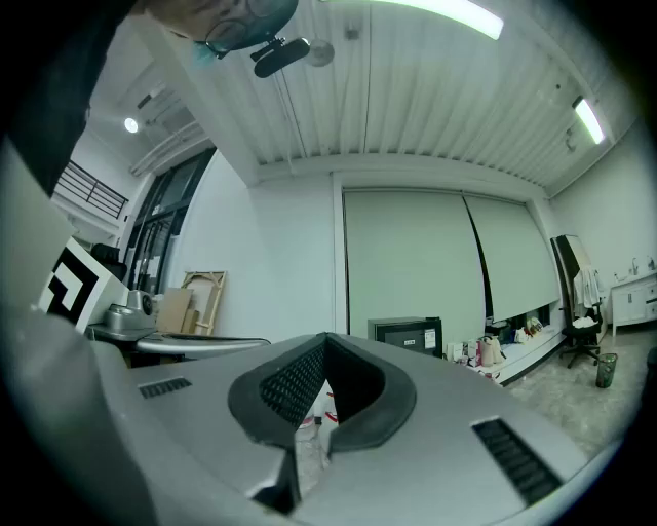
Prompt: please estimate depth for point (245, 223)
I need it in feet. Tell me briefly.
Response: Approximately 6 feet.

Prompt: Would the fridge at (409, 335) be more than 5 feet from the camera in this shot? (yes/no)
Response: No.

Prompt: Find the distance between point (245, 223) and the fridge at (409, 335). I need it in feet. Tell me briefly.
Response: Looks like 7 feet.

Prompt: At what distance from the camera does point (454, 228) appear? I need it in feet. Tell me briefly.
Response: Roughly 6 feet.

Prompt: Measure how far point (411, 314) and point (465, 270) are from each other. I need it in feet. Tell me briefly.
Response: roughly 3 feet

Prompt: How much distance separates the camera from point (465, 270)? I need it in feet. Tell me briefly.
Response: Roughly 5 feet.

